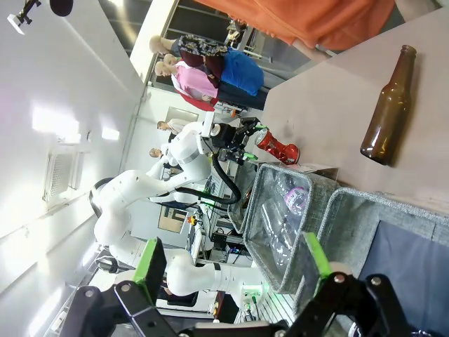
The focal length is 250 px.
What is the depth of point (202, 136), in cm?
74.3
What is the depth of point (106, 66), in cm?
318.4
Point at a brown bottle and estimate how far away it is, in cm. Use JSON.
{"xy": [382, 136], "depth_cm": 32.5}
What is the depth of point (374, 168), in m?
0.38
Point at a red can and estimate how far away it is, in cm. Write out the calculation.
Location: (287, 154)
Edge pixels: (257, 136), (298, 159)
Size in pixels = √((298 - 257)² + (159 - 136)²) = 47 px
Actual size ≈ 12.8 cm
Distance = focal length × actual size / size in pixels = 250 × 12.8 / 47 = 68.1 cm
